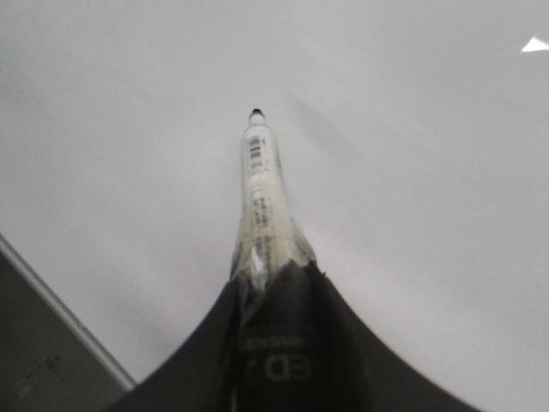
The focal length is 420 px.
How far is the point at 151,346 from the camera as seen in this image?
0.347 meters

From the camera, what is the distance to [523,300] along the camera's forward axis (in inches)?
8.45

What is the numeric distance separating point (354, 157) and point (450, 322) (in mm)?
103

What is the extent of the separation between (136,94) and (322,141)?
5.50 inches

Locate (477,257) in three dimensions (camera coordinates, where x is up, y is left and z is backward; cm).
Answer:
(-3.2, -10.8, -22.3)

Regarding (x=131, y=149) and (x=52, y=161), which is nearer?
(x=131, y=149)

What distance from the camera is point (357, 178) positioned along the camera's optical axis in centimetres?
24.7

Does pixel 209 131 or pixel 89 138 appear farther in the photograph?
pixel 89 138

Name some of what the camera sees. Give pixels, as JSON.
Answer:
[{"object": "marker", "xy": [260, 188]}]

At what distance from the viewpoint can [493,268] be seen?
8.67 inches

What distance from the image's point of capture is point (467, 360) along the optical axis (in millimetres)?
221

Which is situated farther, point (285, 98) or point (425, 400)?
point (285, 98)

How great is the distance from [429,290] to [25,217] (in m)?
0.357

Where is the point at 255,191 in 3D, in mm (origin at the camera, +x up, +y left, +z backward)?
(2, 6, -164)

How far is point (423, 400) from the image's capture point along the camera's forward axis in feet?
0.209

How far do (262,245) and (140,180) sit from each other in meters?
0.216

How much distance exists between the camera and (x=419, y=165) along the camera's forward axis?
0.233 meters

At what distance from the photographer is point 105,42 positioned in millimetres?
304
